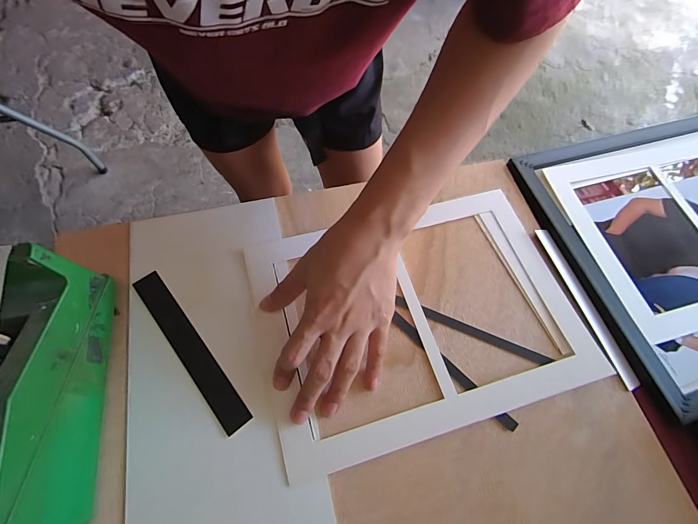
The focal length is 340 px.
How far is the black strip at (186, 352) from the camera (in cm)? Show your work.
Opposite edges: (143, 276), (240, 428)
Real size ~ 16.6 cm
Size in the image = sqrt((240 - 143)**2 + (428 - 276)**2) = 180 px
Depth = focal length * real size / size in the image = 340 * 16.6 / 180 = 31.4 cm
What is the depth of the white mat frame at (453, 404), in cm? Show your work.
Opposite edges: (286, 478), (613, 368)
Real size ~ 34.6 cm
Size in the image = sqrt((613 - 286)**2 + (478 - 368)**2) = 345 px
Depth = focal length * real size / size in the image = 340 * 34.6 / 345 = 34.1 cm
